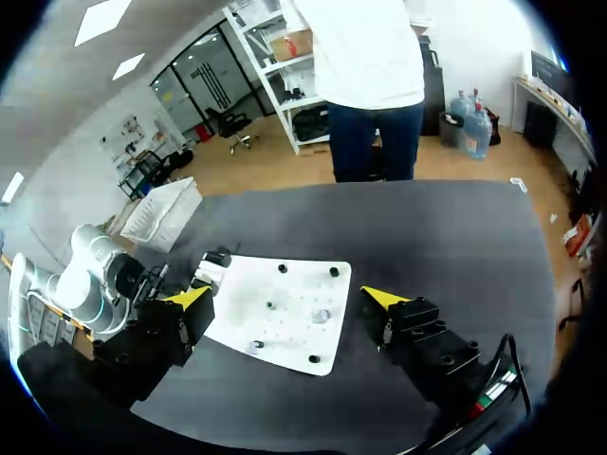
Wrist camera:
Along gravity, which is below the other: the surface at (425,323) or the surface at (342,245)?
surface at (342,245)
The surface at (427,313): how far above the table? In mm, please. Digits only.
172
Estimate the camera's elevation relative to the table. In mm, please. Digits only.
260
